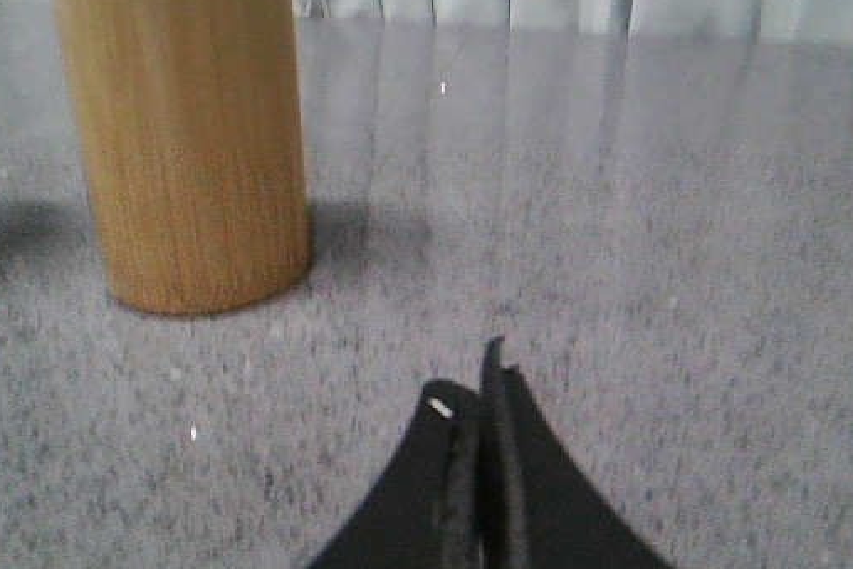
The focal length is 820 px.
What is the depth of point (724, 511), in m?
0.23
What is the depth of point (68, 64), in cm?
28.1
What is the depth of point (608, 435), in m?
0.26
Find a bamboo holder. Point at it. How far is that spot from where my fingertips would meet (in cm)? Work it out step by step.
Where the fingertips would meet: at (481, 440), depth: about 11.7 cm
Bamboo holder: at (175, 32), depth: about 26.6 cm
Forward = object depth - fingertip depth = 26.6 - 11.7 = 14.9 cm
Right of the fingertips: about -9.4 cm
Down from the fingertips: about -9.0 cm
Distance = sqrt(forward^2 + right^2 + down^2) = sqrt(14.9^2 + (-9.4)^2 + (-9.0)^2) = 19.8 cm
